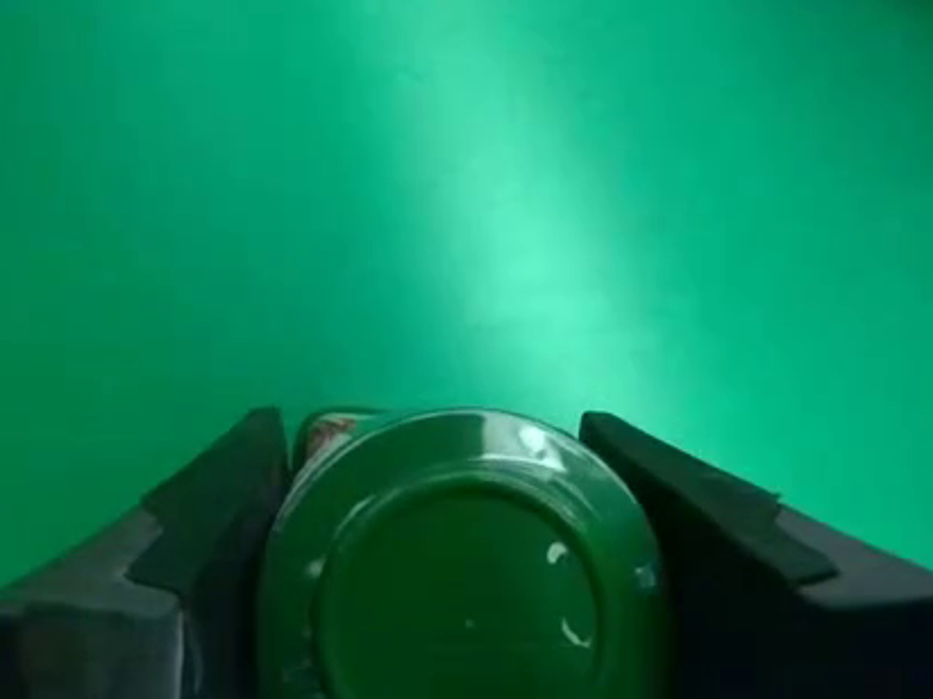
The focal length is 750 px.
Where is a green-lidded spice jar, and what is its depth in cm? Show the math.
Pixel: (464, 600)
Edges: (264, 566), (659, 566)
Apparent size = 659 - 264 = 395 px
Physical size: about 4.1 cm
Depth = focal length * physical size / apparent size = 750 * 4.1 / 395 = 7.8 cm
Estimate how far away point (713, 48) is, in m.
0.197
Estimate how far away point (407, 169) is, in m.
0.196
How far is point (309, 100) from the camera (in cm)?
19.9
